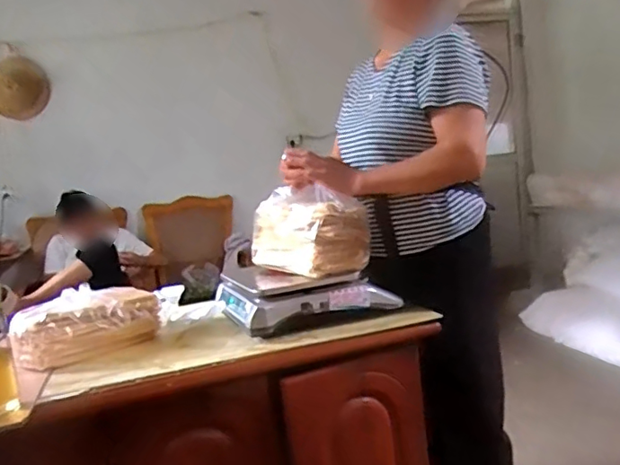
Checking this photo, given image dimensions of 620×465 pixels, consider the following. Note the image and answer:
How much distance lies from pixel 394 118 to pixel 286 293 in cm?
43.9

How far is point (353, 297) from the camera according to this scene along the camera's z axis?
1.166 metres

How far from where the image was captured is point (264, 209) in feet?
4.162

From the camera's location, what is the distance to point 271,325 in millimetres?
1123

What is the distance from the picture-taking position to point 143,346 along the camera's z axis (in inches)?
48.50

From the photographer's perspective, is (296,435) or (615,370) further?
(615,370)

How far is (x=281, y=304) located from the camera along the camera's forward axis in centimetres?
112.8

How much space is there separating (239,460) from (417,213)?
63.0cm

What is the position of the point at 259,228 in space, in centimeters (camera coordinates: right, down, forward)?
(-11.7, -0.9, 129.3)

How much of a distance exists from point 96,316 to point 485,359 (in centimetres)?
86.2

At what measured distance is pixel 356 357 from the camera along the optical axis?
112.5cm

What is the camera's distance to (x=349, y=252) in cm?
116.6

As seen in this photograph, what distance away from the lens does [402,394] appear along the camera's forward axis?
1.167 metres

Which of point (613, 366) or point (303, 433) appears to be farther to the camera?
point (613, 366)

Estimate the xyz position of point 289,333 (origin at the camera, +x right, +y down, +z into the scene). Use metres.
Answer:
(-0.041, 0.204, 1.134)

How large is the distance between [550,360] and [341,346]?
176.5 cm

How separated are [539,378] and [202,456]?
169.9 centimetres

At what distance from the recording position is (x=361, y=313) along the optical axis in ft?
3.831

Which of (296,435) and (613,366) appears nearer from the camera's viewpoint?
(296,435)

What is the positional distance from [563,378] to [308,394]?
1.668 m

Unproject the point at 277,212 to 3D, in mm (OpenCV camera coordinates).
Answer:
(-72, -44, 1235)
